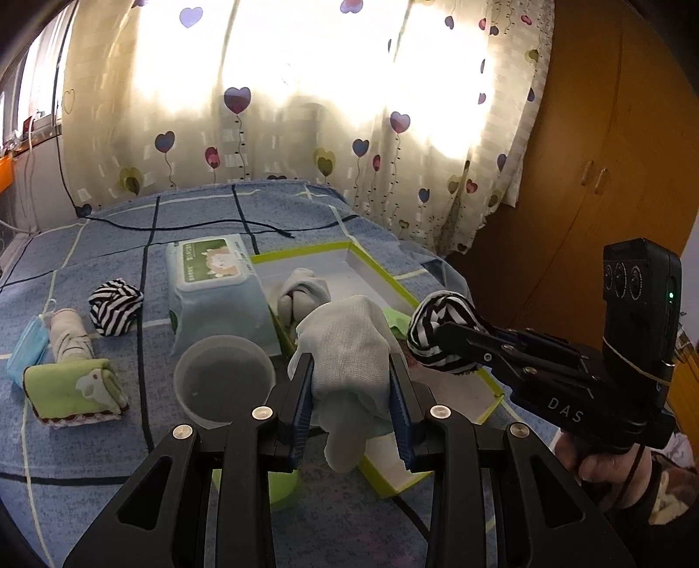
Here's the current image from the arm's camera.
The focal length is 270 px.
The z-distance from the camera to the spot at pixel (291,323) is 22.1 centimeters.
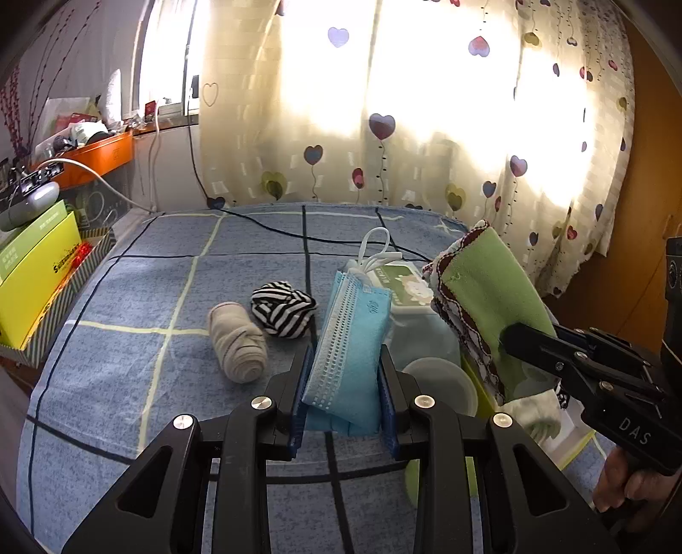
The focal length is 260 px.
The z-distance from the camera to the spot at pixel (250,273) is 35.0 centimeters.
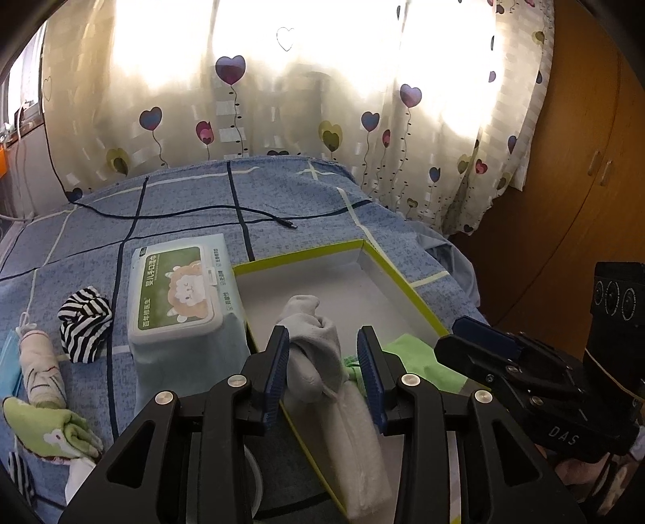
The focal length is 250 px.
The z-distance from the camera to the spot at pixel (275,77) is 35.0 centimeters.
